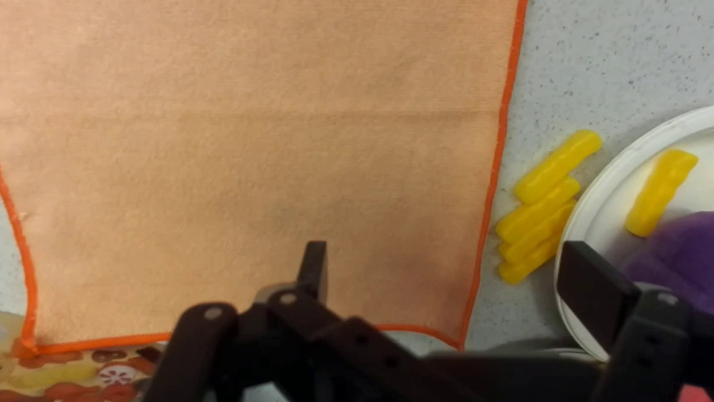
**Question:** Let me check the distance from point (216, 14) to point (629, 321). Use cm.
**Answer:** about 20.8 centimeters

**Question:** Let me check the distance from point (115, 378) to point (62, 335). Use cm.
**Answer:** about 4.6 centimeters

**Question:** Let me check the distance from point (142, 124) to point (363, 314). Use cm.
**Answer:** about 17.3 centimeters

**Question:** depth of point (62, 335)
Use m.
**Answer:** about 0.260 meters

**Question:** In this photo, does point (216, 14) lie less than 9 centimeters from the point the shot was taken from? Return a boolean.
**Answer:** false

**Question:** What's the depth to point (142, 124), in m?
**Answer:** about 0.227 meters

